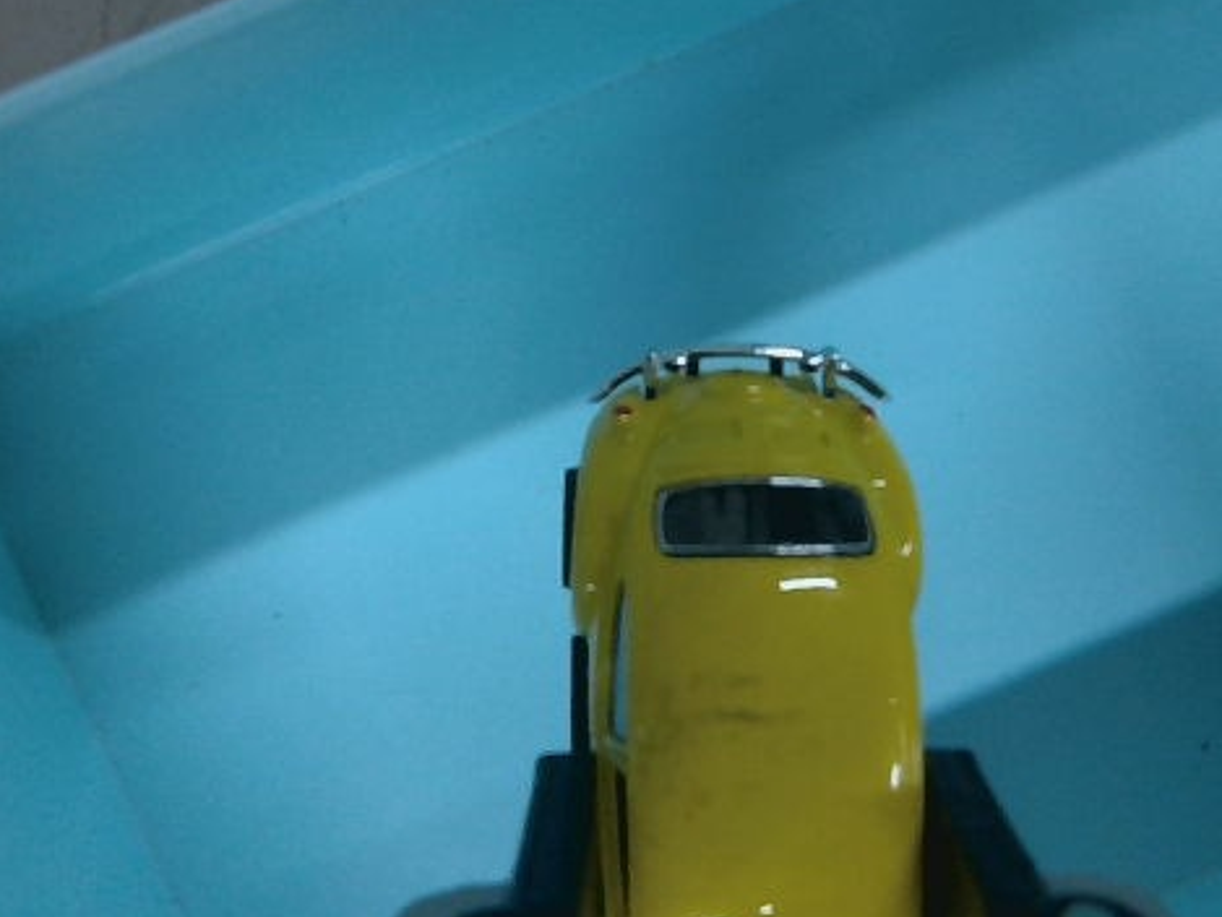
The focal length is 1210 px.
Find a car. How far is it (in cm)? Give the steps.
Location: (743, 517)
Edge pixels: (587, 683), (915, 676)
Apparent size = sqrt((915 - 587)^2 + (683 - 676)^2) = 328 px
Actual size: about 3.9 cm
Distance = focal length * actual size / apparent size = 1210 * 3.9 / 328 = 14.4 cm
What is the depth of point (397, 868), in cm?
27.7
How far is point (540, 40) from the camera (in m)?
0.223
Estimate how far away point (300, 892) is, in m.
0.276
